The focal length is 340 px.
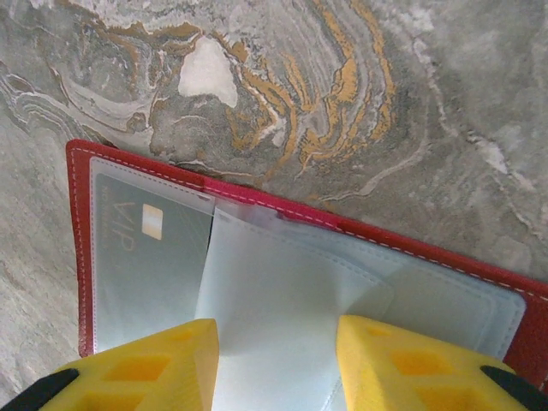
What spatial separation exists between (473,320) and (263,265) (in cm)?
5.4

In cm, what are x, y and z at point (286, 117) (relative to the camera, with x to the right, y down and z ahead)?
(0.3, -2.4, 9.1)

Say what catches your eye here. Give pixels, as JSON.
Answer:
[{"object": "loose clear sleeves", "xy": [282, 300]}]

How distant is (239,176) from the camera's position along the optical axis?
102 millimetres

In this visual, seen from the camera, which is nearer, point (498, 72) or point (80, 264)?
point (498, 72)

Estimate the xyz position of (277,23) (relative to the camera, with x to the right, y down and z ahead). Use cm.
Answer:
(0.1, -4.7, 8.5)

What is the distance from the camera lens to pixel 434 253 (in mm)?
81

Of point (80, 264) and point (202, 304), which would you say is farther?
point (80, 264)

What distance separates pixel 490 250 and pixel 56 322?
19.5 cm

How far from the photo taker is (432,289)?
80mm

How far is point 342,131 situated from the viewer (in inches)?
3.35

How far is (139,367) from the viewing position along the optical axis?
0.072 metres

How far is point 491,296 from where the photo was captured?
0.246ft

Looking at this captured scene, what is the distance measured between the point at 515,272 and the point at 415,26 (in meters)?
0.060

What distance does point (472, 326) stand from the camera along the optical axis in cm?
7.7

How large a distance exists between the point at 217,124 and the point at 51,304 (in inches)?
5.54

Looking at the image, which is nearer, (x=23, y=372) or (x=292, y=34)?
(x=292, y=34)

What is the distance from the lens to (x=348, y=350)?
0.084 m
